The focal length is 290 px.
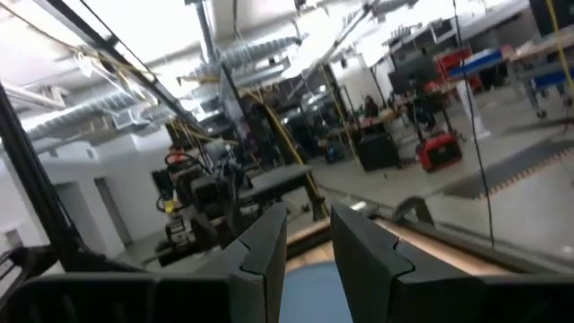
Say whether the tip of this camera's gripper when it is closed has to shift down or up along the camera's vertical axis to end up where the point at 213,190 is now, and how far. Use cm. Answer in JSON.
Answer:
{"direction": "down", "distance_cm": 3.3}

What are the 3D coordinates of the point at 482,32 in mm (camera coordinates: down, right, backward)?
(-2289, 3463, -5021)

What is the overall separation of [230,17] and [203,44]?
547mm

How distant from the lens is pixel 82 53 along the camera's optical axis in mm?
3425

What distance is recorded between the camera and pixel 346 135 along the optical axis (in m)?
5.510

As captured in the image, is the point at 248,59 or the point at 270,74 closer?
the point at 248,59

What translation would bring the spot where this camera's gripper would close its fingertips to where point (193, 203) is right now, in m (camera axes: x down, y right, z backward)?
(0.056, -0.184, -0.440)

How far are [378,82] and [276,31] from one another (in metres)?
2.093

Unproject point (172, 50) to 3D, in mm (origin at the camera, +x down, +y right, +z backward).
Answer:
(-1592, -1581, -4067)

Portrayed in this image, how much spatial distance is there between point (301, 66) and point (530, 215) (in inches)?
173.66

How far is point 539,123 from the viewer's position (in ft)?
11.921

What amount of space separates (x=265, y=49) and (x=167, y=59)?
5.065 ft

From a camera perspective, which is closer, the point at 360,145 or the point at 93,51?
the point at 93,51

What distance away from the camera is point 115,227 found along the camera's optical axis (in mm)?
5095

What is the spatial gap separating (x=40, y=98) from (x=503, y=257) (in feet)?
16.067

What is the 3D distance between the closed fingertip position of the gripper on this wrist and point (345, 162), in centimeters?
574.5

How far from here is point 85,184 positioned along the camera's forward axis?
15.912 feet

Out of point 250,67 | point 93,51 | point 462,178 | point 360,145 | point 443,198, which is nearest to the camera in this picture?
point 443,198

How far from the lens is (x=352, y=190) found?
159.66 inches

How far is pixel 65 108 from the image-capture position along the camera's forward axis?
4.147 meters

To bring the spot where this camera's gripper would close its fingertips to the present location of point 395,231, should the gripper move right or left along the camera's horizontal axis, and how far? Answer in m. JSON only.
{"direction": "right", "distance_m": 0.242}

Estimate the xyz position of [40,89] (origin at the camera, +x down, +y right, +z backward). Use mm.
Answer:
(-989, -3241, -3815)

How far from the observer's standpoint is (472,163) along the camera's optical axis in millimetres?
3246

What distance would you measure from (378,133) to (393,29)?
2.098 meters

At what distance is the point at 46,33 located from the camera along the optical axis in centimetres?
304.5

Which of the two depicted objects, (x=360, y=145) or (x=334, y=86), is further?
(x=334, y=86)

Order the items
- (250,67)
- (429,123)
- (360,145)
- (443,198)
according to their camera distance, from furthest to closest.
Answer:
(250,67) > (360,145) > (429,123) > (443,198)
